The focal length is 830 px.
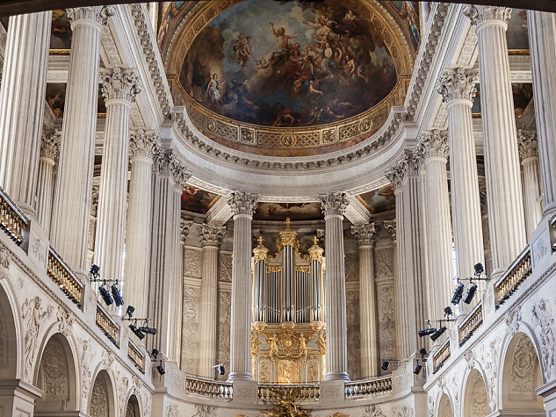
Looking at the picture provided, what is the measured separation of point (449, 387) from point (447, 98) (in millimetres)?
9287

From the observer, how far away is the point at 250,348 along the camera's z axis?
115ft

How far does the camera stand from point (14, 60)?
16.7m

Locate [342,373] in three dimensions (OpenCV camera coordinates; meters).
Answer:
(2.66, 6.74, 33.91)

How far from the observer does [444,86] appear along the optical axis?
2742 cm

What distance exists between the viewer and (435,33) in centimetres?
2728

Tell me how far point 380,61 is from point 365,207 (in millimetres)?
7427

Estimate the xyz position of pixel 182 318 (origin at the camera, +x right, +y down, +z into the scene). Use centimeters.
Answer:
(-452, 518, 3928)

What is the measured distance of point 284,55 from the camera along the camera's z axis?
3719cm

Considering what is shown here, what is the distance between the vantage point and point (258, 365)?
3754 centimetres

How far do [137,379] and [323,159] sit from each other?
48.0 ft

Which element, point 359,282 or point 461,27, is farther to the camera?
point 359,282

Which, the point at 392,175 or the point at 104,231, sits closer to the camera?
the point at 104,231

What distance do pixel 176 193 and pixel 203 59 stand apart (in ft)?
21.9

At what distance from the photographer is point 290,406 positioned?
33246 millimetres

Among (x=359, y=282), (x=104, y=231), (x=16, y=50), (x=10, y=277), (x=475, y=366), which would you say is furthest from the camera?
(x=359, y=282)

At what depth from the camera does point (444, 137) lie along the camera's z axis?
102ft

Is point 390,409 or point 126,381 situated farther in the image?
point 390,409

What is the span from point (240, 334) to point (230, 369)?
2.52m

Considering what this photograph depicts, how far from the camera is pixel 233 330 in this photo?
1344 inches

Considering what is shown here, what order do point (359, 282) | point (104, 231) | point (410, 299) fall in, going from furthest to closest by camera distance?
point (359, 282), point (410, 299), point (104, 231)

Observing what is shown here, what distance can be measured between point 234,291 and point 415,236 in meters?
7.97

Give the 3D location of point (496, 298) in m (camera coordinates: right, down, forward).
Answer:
(5.09, 2.10, 19.27)
